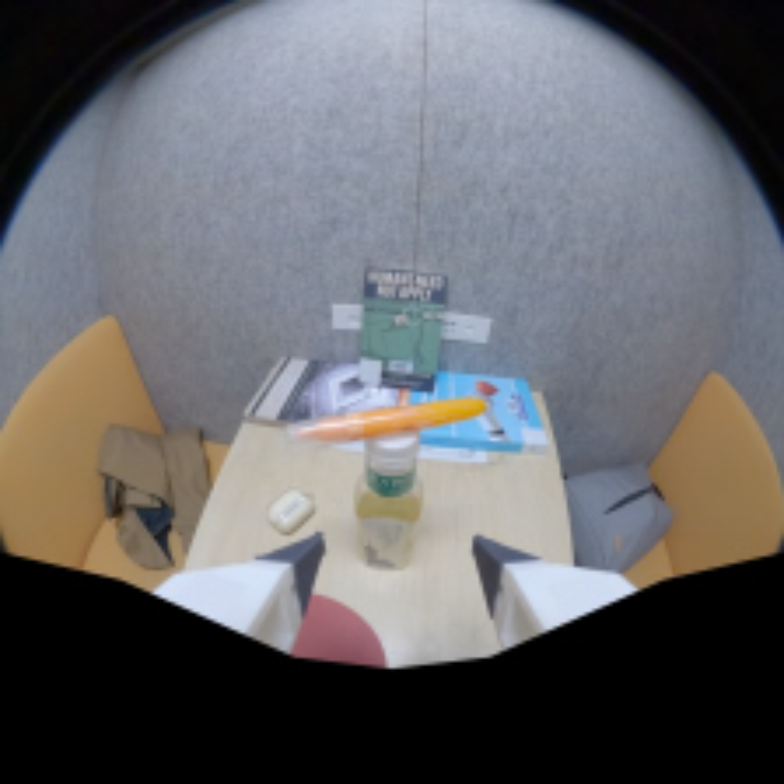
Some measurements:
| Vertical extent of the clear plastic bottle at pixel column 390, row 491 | 8.0 in |
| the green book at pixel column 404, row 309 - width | 5.3 in |
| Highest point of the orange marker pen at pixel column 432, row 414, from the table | 8.8 in |
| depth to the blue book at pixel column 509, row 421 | 19.5 in |
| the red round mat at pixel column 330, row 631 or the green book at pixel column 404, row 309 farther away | the green book |
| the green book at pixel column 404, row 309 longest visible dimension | 8.0 in |
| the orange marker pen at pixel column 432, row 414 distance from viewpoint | 8.2 in |
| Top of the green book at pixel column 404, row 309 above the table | 8.5 in |
